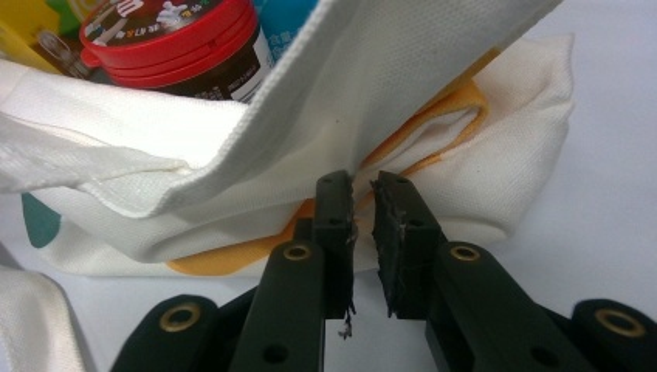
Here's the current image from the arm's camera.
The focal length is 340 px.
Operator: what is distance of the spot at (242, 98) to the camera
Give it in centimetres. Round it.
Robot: 13 centimetres
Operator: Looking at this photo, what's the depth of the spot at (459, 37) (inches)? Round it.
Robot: 3 inches
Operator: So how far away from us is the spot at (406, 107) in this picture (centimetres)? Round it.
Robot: 9 centimetres
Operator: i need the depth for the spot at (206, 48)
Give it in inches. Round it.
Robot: 4 inches
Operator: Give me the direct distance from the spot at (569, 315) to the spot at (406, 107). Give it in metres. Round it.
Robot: 0.09 metres
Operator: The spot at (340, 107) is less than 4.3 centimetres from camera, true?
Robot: no
